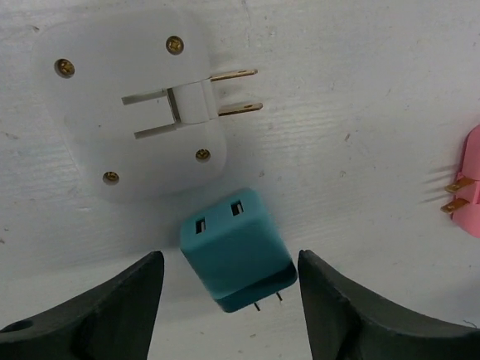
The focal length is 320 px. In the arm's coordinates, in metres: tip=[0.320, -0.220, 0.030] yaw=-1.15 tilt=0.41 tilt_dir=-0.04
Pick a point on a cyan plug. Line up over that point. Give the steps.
Cyan plug: at (232, 245)
Spot straight below the gripper: (232, 254)
Gap right in the image ≈ -0.002 m
Gap up in the image ≈ 0.013 m
Image right, in the arm's axes = (cos(yaw), sin(yaw)) = (cos(-1.15), sin(-1.15)) = (0.408, -0.913)
Image up, in the arm's axes = (-sin(yaw), cos(yaw)) = (0.913, 0.408)
Move = gap right × image right + gap up × image up = -0.002 × (0.408, -0.913) + 0.013 × (0.913, 0.408) = (0.011, 0.007) m
Target = tip + move = (0.320, -0.220) + (0.011, 0.007) = (0.331, -0.213) m
Length of the move = √(0.011² + 0.007²) = 0.013 m
Lined up before moving (within 0.02 m)? 0.013 < 0.02, so yes
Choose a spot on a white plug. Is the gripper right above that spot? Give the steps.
White plug: at (123, 80)
Spot straight below the gripper: (232, 254)
Gap right in the image ≈ -0.036 m
Gap up in the image ≈ 0.076 m
Image right, in the arm's axes = (cos(yaw), sin(yaw)) = (cos(-1.15), sin(-1.15)) = (0.408, -0.913)
Image up, in the arm's axes = (-sin(yaw), cos(yaw)) = (0.913, 0.408)
Move = gap right × image right + gap up × image up = -0.036 × (0.408, -0.913) + 0.076 × (0.913, 0.408) = (0.055, 0.064) m
Target = tip + move = (0.320, -0.220) + (0.055, 0.064) = (0.375, -0.156) m
Length of the move = √(0.055² + 0.064²) = 0.084 m
Lined up (within 0.02 m)? 0.084 ≥ 0.02, so no
